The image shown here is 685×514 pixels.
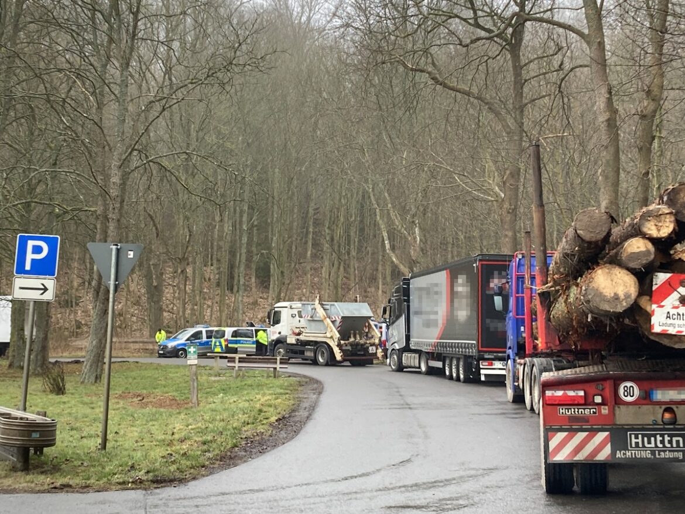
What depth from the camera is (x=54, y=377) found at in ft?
59.7

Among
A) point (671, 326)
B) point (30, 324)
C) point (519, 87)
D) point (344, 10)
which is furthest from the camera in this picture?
point (519, 87)

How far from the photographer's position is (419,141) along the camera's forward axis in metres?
35.5

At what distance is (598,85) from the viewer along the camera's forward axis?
16.2 m

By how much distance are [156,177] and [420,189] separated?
38.3ft

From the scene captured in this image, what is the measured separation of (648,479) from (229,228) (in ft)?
136

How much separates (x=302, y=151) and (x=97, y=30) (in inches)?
1137

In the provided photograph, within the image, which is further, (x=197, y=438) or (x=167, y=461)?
(x=197, y=438)

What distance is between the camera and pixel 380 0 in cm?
1889

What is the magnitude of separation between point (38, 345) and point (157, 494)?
18963mm

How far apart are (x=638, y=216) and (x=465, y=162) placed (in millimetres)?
26140

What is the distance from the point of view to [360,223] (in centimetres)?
5609

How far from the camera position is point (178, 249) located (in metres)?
42.8

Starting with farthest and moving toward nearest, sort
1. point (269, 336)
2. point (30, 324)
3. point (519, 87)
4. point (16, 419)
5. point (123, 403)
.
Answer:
point (269, 336) → point (519, 87) → point (123, 403) → point (30, 324) → point (16, 419)

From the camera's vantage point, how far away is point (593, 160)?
25.2m

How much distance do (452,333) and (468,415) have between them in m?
8.97

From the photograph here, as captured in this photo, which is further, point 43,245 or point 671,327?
point 43,245

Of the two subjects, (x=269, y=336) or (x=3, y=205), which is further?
(x=269, y=336)

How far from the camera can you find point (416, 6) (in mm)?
18359

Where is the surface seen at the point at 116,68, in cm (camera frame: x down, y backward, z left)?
(-531, -2209, 639)

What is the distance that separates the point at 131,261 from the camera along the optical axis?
10.6 m

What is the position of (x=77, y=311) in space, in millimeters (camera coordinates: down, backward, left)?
(3696, -52844, 17887)

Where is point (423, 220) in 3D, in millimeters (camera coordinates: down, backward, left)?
(-1923, -41125, -4230)
